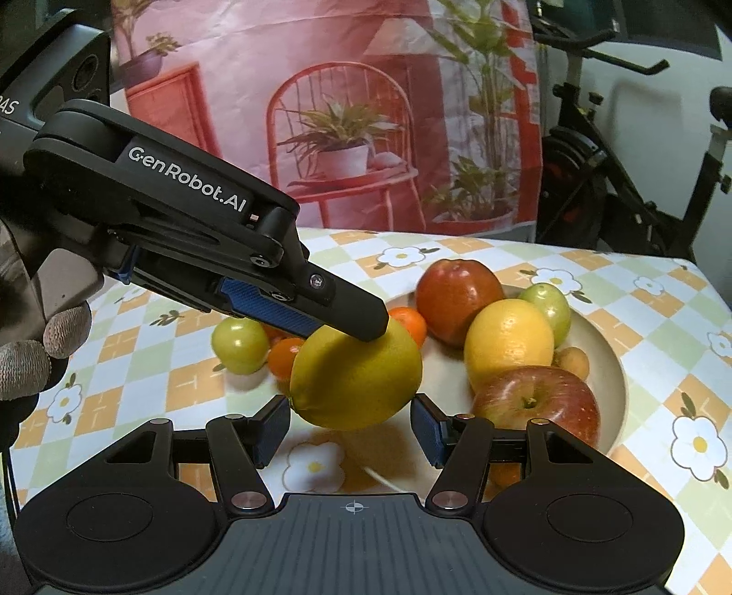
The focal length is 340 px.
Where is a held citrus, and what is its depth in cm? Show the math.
Location: (357, 380)
Edges: (290, 383), (422, 368)
Apparent span = √((422 − 290)² + (383 − 368)²) = 133 px
Physical span ≈ 5.5 cm
Depth = focal length × physical span ÷ apparent span = 340 × 5.5 ÷ 133 = 14.1 cm
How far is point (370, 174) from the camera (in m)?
0.911
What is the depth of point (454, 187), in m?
0.997
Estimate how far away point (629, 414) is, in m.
0.165
